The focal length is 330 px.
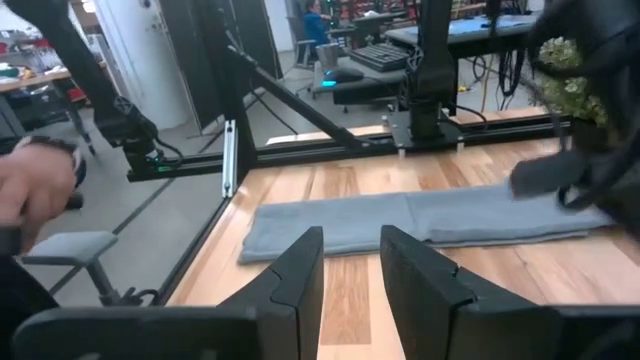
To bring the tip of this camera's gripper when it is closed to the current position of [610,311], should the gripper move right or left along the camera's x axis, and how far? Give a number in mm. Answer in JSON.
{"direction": "right", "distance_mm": 21}

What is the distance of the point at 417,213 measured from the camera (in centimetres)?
43.4

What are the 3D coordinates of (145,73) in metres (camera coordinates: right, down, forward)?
(-1.936, -1.178, 3.550)

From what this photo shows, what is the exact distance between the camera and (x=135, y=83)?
3546mm

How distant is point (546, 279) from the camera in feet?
1.05

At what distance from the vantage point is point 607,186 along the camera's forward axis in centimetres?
19.1

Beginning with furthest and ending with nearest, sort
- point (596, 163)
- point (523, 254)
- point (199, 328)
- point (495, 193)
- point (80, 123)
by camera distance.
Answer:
point (80, 123) > point (495, 193) > point (523, 254) > point (596, 163) > point (199, 328)

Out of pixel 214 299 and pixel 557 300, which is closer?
pixel 557 300

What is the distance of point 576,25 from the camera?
230 mm

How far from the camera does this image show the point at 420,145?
0.61 m

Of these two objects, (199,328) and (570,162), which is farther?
(570,162)

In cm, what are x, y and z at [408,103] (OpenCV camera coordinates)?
(16.2, -14.2, 60.1)

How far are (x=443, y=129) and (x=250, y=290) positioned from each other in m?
0.64

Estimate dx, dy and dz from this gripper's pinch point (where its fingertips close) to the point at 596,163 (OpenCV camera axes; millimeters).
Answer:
(154, -28, 82)

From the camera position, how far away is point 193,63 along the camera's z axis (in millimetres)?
3536

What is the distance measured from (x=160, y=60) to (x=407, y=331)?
13.644 ft

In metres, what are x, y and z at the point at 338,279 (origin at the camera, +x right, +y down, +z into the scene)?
(0.020, 0.111, 0.363)

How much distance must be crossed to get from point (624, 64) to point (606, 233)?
245 millimetres

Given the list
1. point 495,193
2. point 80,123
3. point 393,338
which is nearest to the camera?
point 393,338

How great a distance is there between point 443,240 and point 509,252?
2.77 inches

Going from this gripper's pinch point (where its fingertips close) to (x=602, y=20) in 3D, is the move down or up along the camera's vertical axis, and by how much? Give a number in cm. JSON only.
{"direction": "up", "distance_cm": 12.3}

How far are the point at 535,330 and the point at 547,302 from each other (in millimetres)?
330

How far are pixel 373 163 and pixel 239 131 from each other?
0.27 m

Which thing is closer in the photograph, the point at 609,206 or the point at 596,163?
the point at 596,163

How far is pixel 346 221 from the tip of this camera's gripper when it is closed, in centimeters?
33.7

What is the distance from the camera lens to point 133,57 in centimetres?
347.0

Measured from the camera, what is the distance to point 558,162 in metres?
0.20
